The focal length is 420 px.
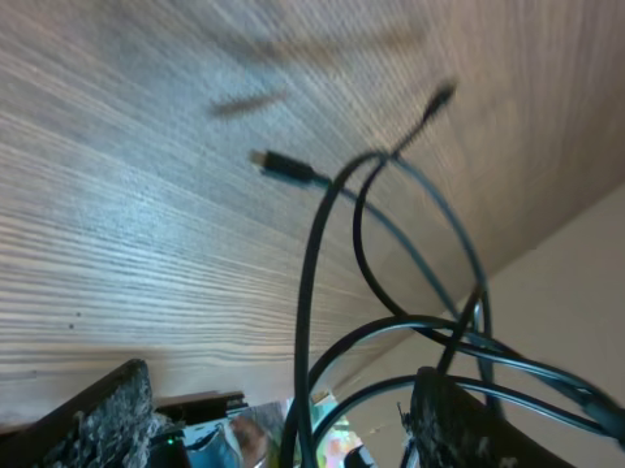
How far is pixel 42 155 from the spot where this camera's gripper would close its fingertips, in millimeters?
133

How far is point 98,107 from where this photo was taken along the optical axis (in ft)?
0.507

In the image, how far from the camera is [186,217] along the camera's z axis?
0.752 feet

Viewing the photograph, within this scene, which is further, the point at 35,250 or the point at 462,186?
the point at 462,186

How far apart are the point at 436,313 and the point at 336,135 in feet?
2.089

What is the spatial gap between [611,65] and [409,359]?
0.615 meters

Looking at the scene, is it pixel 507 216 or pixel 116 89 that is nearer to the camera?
pixel 116 89

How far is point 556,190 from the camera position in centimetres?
56.7

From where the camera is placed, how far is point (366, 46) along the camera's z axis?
203 mm

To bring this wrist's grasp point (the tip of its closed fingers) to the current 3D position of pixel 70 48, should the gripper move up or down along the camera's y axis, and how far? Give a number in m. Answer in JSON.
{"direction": "up", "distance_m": 0.095}

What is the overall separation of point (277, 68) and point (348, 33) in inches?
1.43

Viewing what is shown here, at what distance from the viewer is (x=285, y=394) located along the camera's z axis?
70.5 centimetres

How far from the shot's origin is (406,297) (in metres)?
0.601

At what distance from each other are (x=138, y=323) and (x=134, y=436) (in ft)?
0.725

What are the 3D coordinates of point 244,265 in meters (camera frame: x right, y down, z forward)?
(-0.050, 0.023, 0.302)

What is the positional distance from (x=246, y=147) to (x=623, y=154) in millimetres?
592

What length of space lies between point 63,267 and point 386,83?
0.641ft

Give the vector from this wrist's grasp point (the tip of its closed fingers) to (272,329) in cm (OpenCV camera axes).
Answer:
(-3.5, 6.4, 33.8)

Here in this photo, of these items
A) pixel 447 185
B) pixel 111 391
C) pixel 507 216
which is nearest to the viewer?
pixel 111 391

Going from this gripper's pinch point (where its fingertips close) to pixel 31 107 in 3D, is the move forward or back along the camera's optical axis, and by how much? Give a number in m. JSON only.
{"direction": "forward", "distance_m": 0.047}

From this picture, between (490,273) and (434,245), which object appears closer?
(434,245)

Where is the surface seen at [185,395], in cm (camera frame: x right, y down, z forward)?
(-14.2, 18.0, 46.1)

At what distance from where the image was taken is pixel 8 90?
0.133 m

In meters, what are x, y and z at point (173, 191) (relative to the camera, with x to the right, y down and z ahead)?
(-0.070, -0.021, 0.209)

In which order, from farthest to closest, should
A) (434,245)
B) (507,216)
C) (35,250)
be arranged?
1. (507,216)
2. (434,245)
3. (35,250)

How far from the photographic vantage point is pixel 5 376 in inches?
10.05

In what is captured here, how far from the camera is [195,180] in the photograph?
0.211 metres
